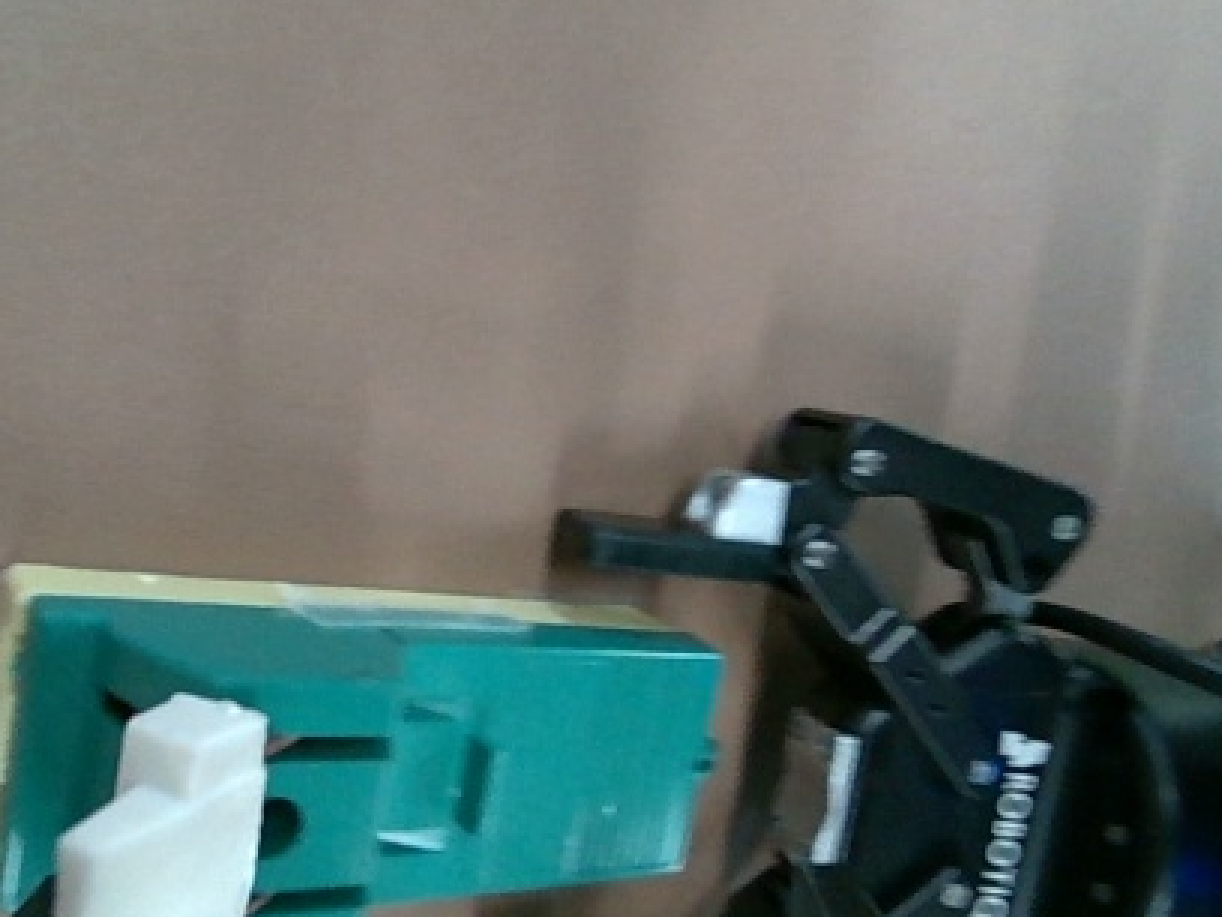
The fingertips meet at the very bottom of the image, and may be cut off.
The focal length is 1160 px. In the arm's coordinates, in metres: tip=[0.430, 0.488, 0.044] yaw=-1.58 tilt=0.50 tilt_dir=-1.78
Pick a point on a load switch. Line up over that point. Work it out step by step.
Load switch: at (420, 759)
Where the gripper would land: (406, 833)
Offset right in the picture ≈ 0.003 m
Offset up in the picture ≈ 0.011 m
Picture right, in the arm's axes = (cos(yaw), sin(yaw)) = (cos(-1.58), sin(-1.58)) = (-0.009, -1.000)
Picture up, in the arm's axes = (-sin(yaw), cos(yaw)) = (1.000, -0.009)
Move = offset right × picture right + offset up × picture up = 0.003 × (-0.009, -1.000) + 0.011 × (1.000, -0.009) = (0.011, -0.003) m
Goal = tip + move = (0.430, 0.488) + (0.011, -0.003) = (0.441, 0.485) m
Length of the move = √(0.011² + (-0.003)²) = 0.011 m
Lined up to begin with (within 0.02 m)? 0.011 < 0.02, so yes
